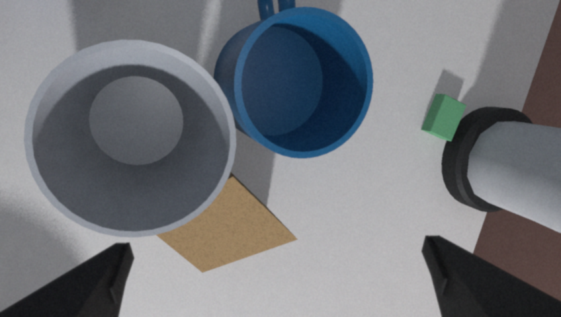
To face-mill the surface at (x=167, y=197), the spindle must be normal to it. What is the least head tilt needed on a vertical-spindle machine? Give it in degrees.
81
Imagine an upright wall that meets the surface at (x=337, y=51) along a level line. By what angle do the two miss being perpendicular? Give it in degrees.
90
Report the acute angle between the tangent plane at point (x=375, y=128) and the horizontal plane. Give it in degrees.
0
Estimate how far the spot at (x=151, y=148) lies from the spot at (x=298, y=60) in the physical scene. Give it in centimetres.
11.7
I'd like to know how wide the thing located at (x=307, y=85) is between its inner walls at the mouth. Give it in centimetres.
7.5
